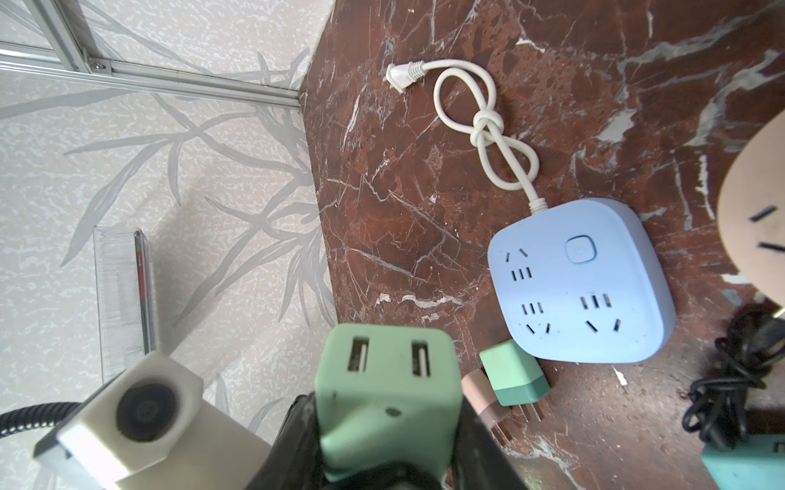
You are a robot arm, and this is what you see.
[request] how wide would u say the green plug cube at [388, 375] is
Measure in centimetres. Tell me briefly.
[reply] Approximately 3.8 cm.
